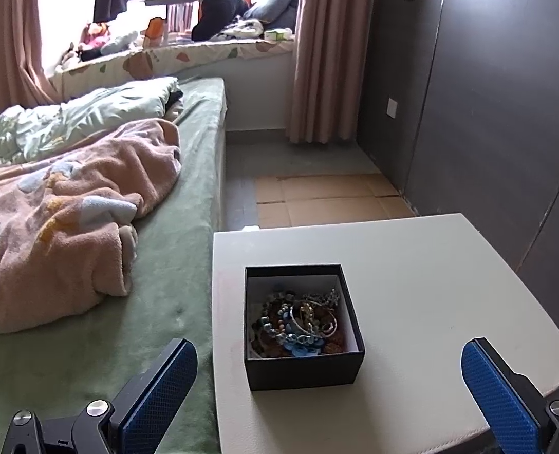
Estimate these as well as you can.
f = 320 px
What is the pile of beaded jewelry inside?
The jewelry is inside a black box with no lid on it.
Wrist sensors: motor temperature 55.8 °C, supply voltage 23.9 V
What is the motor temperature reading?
The motor temperature is 55.8 °C.
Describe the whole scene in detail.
A white table in a bedroom holds a small black box filled with bracelets and beads, with a gripper's two blue-padded fingers at the lower edges. To the left is a bed with a green cover, a pinkish-brown blanket and a pale green quilt. Behind are a window ledge piled with items, pinkish-brown curtains, flattened cardboard on the floor and a dark wall panel on the right.
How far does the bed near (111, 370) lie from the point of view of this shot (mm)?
284
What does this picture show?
It shows a bedroom seen from a robot gripper, with a black box of jewelry on a white table beside a green-covered bed.
